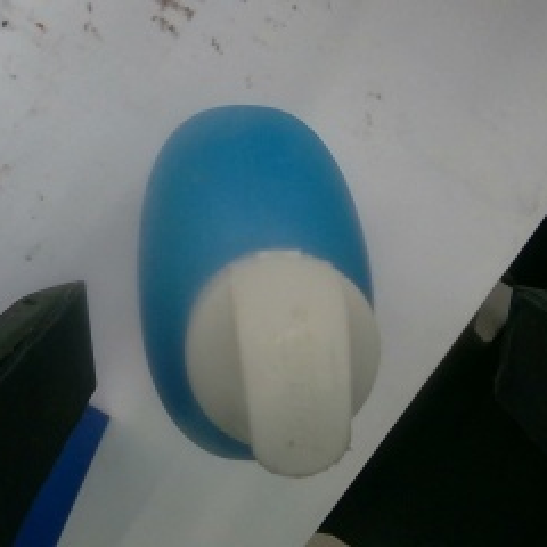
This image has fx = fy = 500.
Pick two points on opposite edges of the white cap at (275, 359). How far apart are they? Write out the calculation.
True size ≈ 3.1 cm
Opposite edges: (242, 442), (317, 259)
Size in pixels = sqrt((317 - 242)^2 + (442 - 259)^2) = 198 px
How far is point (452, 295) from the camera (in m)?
0.287
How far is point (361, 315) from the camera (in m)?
0.079
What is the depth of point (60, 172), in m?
0.253
